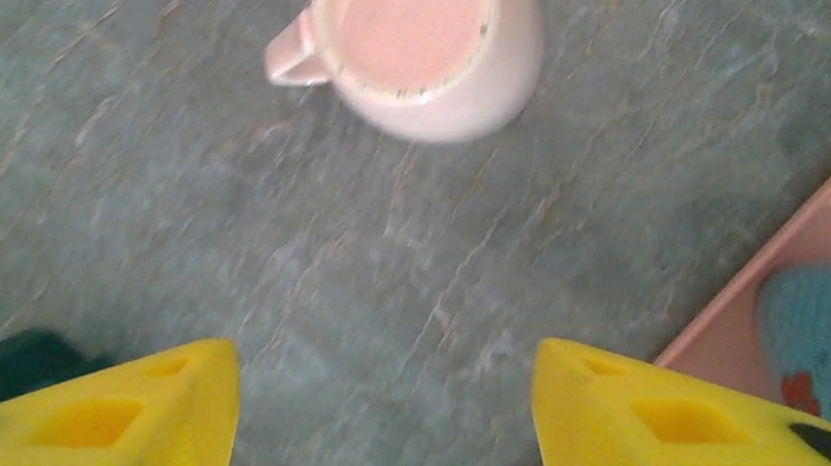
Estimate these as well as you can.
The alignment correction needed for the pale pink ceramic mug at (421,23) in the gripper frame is 0.4 in right and 1.6 in up.
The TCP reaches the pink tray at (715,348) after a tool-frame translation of 5.4 in right, 3.8 in down and 4.0 in forward.
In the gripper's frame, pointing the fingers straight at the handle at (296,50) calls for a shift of 1.2 in left and 0.9 in up.
